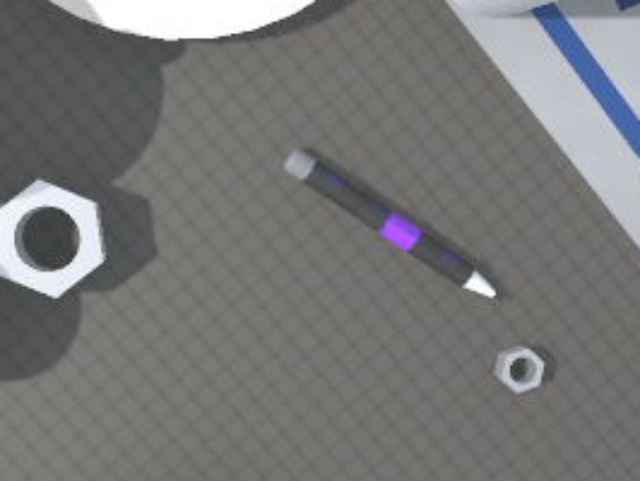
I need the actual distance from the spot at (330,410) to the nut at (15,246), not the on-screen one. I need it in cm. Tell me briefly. approx 14.1cm
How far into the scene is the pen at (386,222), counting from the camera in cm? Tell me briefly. The depth is 37.0cm.
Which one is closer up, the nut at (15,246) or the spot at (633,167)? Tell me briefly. It looks like the nut at (15,246) is nearer.
